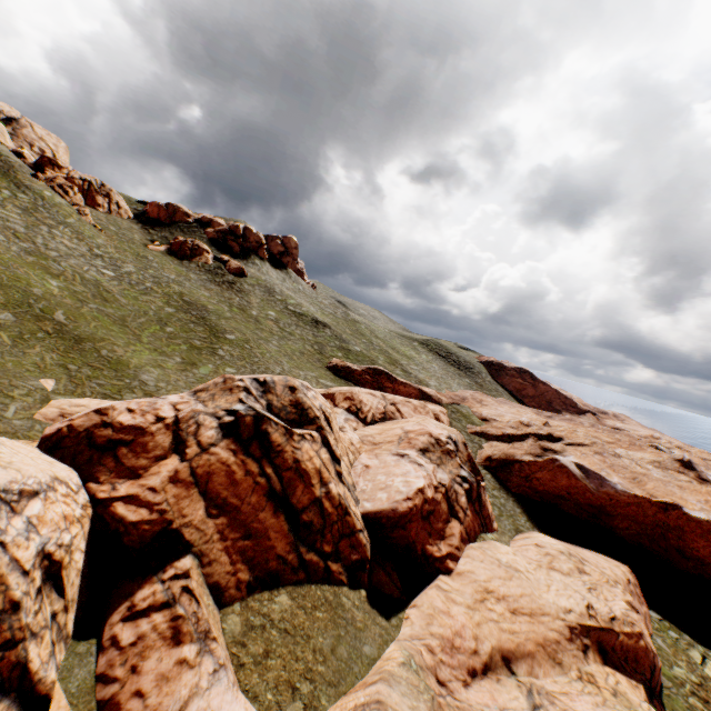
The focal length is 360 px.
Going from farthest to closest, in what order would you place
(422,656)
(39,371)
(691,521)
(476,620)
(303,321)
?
1. (303,321)
2. (691,521)
3. (39,371)
4. (476,620)
5. (422,656)

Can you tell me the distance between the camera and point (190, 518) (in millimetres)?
15703

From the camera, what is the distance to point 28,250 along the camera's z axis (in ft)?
105

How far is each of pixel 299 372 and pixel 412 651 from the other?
28258 millimetres

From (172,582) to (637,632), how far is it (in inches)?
1008

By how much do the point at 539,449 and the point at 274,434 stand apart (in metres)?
33.4

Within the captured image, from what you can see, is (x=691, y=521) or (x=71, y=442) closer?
(x=71, y=442)

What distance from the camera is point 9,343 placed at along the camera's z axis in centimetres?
2259

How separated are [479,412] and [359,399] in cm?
2700

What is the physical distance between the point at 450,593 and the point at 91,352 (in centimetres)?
2872

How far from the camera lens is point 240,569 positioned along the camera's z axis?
16.3 meters

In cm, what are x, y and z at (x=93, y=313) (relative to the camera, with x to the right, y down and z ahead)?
(-2232, -355, 3033)

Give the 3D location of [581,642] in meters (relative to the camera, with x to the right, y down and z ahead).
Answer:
(12.64, 16.06, 19.88)

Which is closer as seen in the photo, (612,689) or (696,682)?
(612,689)

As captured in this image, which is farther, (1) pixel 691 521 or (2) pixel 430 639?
(1) pixel 691 521

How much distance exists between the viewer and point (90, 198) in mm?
53750

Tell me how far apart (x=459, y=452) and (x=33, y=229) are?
4723cm

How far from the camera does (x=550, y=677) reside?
18.1 meters

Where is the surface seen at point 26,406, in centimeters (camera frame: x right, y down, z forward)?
(-1813, 278, 1956)

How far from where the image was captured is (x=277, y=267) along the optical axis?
71.4m

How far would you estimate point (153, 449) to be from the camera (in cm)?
1695

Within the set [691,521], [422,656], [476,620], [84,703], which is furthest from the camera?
[691,521]

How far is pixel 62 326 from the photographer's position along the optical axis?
26594 millimetres
